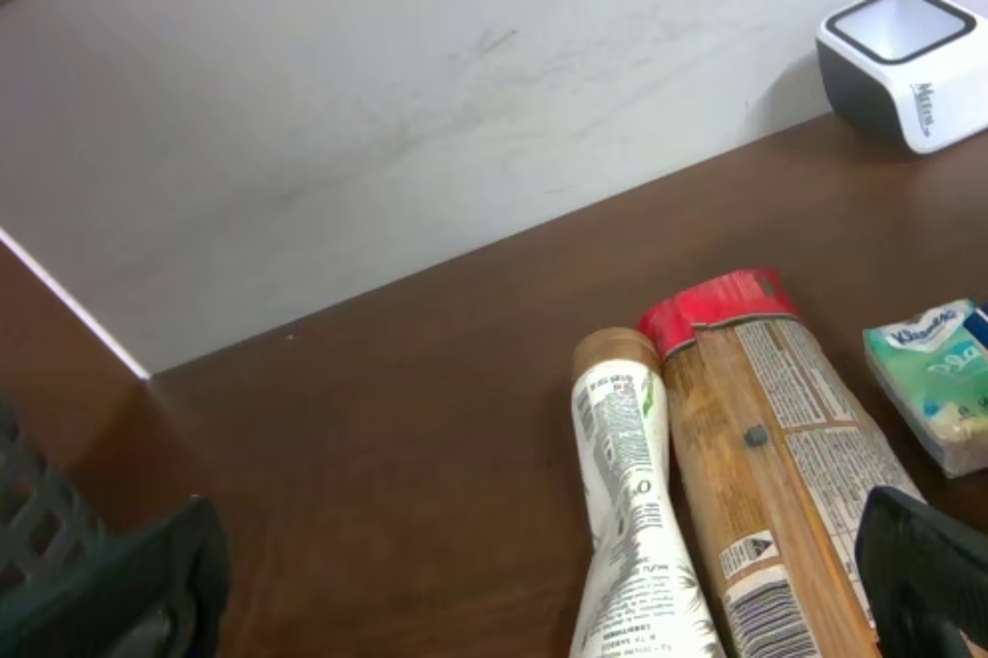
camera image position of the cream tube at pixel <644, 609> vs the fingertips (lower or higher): Lower.
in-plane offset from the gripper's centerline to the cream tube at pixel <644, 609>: 3.4 centimetres to the right, 11.9 centimetres down.
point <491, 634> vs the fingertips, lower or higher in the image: Lower.
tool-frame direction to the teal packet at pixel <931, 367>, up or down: Down.
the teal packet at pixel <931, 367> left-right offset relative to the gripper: 16.4 centimetres to the right.
